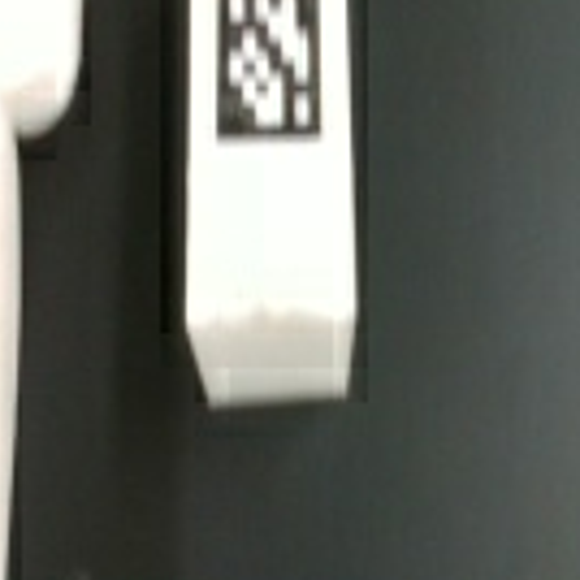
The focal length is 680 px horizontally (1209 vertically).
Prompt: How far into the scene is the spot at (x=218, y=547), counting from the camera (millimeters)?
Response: 145

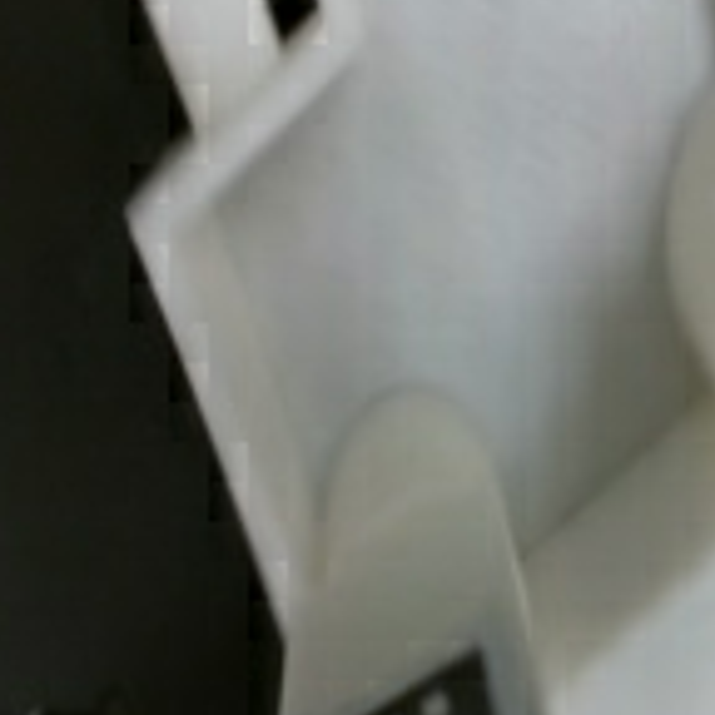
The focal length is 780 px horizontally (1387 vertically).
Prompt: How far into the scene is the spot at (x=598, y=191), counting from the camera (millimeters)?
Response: 135

